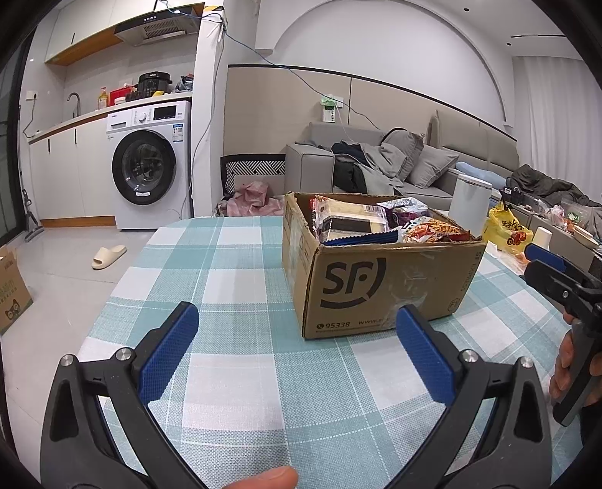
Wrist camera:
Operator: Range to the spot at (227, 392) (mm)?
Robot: 162 mm
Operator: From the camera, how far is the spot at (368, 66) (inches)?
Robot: 66.3 in
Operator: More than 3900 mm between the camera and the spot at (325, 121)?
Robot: No
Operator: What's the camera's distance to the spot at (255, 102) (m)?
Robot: 1.701 m
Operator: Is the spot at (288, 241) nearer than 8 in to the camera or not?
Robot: No
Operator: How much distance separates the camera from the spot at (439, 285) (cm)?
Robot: 20.7 cm
